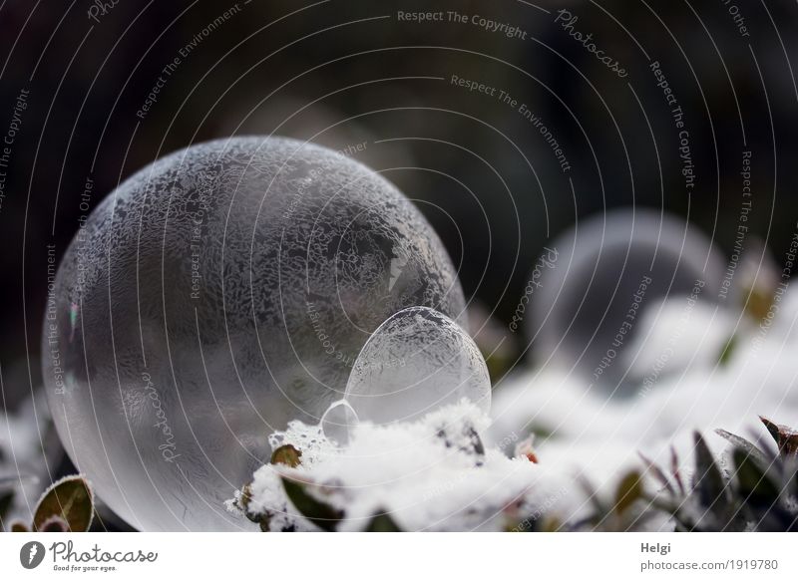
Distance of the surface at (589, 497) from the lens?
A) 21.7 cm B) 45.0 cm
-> A
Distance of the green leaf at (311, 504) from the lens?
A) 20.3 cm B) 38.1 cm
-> A
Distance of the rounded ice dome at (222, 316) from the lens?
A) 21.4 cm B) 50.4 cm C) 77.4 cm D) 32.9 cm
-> A
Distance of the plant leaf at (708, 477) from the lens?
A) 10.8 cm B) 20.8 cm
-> B
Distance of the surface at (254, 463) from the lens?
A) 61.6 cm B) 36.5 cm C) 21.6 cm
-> C
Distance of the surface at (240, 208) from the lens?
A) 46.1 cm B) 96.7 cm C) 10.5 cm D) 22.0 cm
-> D
